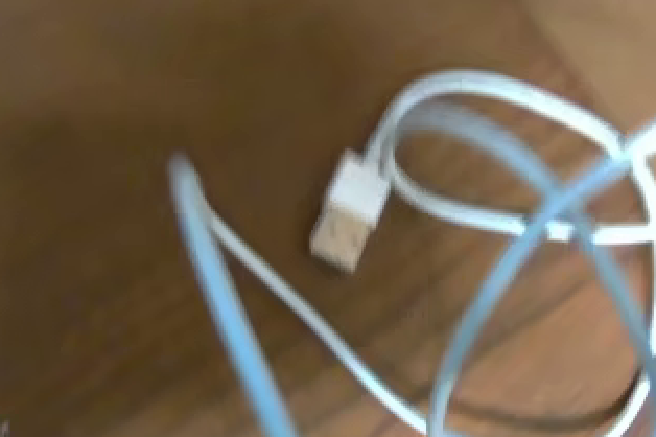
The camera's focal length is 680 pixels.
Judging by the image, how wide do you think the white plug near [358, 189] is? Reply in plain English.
The white plug near [358, 189] has a width of 1.3 cm.
